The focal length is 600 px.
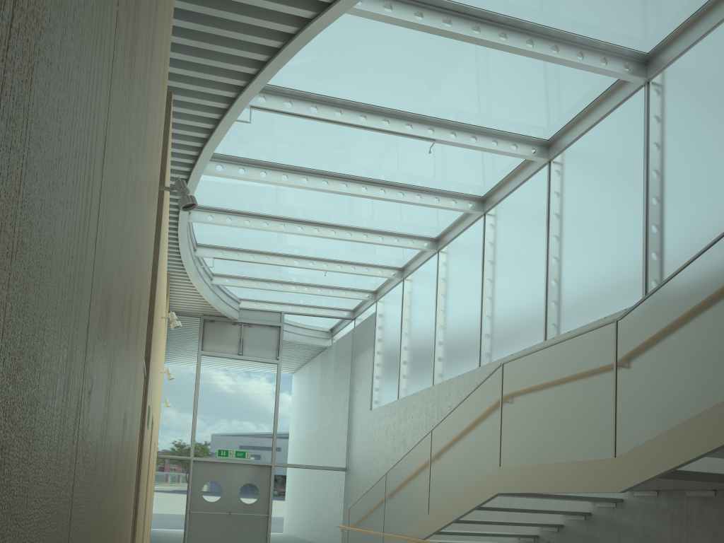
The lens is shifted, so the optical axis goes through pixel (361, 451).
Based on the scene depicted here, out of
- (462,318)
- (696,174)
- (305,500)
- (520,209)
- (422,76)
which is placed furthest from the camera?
(305,500)

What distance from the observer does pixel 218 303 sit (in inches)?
546

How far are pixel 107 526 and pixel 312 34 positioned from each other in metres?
5.27

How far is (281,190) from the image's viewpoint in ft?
30.5

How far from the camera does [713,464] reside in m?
5.26

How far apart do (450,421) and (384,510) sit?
222 centimetres

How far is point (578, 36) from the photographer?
6027 mm

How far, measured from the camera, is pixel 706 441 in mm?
3517

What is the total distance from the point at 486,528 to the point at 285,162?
5.96 meters

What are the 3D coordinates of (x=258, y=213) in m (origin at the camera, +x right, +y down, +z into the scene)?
(-1.74, -4.00, 10.12)

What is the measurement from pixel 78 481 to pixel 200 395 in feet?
46.6

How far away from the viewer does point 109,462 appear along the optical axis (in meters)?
1.54

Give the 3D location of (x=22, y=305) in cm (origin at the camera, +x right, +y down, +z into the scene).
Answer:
(-30, -13, 54)

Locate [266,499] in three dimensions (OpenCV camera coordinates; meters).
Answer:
(-2.39, 1.21, 15.08)

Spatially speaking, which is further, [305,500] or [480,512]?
[305,500]

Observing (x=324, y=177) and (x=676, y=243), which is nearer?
(x=676, y=243)

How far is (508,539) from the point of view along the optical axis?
824cm

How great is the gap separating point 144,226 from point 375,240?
30.2ft

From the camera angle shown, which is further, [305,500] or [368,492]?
[305,500]

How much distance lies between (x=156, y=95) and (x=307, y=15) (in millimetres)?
3606

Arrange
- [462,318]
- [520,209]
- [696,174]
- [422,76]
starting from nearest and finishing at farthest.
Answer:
[696,174], [422,76], [520,209], [462,318]

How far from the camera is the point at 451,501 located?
653cm

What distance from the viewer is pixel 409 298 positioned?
12.5m
